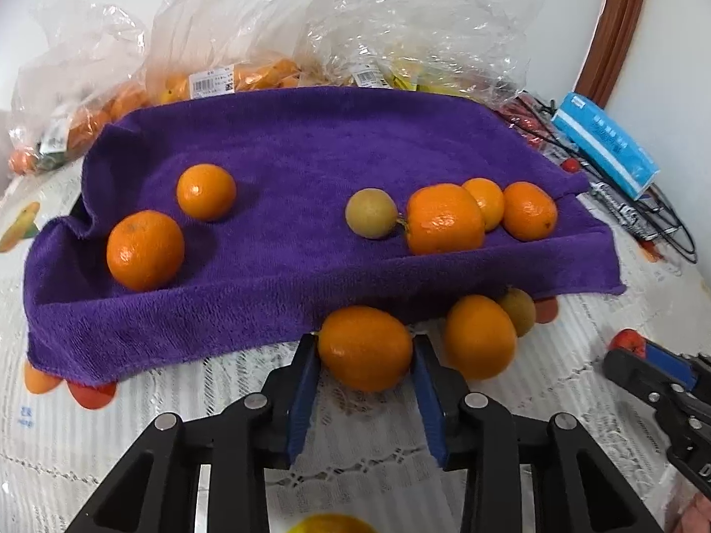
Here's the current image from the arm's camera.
### If you swept your eyes up from the bottom edge of the picture, which of the large orange at (364, 345) or the blue tissue pack would you come to first?
the large orange

### If this photo were rotated a full 360 degrees, would the large orange at (364, 345) end up to the right or left of the blue tissue pack?
left

### Lowering the maximum range of a depth filter until one of the blue tissue pack or the large orange at (364, 345) is dropped, which goes first?
the blue tissue pack

### Trimming the picture from its right side, which would disappear sooner: the blue tissue pack or the large orange at (364, 345)?
the blue tissue pack

### To get the blue tissue pack sharp after focusing on the large orange at (364, 345), would the focus have to move farther out?
yes

